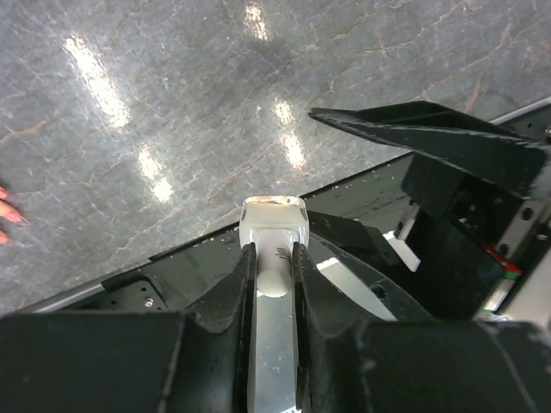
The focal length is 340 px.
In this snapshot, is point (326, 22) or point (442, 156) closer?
point (442, 156)

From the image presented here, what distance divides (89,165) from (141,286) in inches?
6.50

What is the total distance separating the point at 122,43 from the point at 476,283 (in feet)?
1.055

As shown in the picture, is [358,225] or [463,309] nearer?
[463,309]

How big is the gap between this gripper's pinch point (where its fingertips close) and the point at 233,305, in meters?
0.069

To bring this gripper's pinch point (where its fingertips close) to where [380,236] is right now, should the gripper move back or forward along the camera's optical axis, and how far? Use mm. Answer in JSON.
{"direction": "forward", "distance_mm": 78}

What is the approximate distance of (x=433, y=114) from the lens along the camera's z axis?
198mm

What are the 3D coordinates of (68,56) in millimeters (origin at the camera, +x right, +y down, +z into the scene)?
(-181, -129, 284)

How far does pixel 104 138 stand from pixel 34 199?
0.096 m

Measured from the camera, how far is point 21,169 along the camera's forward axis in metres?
0.317

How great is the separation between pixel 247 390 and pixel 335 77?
350 millimetres

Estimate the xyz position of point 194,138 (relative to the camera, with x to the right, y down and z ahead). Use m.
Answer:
(-0.090, -0.072, 0.352)

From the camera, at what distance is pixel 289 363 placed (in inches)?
22.67

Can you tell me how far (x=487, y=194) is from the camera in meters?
0.175

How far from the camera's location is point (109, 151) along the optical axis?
33.4cm

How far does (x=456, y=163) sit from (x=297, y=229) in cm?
8.3

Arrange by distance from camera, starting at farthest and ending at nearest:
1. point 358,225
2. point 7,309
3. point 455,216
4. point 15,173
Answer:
point 7,309 > point 15,173 > point 358,225 > point 455,216

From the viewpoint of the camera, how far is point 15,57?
0.900 ft

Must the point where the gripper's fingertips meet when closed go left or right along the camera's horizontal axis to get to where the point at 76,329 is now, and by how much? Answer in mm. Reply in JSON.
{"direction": "left", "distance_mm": 19}

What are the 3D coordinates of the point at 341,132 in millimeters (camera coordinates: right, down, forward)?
(72, -89, 401)

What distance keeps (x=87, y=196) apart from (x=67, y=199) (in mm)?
19

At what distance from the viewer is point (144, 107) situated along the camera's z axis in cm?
32.3

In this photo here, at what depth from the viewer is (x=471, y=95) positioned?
1.408 feet

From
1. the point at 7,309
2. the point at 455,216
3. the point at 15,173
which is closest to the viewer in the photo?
the point at 455,216

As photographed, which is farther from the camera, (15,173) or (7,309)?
(7,309)

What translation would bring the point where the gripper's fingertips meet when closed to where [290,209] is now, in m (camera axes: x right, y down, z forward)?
(0.007, -0.018, 0.026)

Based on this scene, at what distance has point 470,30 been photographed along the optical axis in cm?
38.3
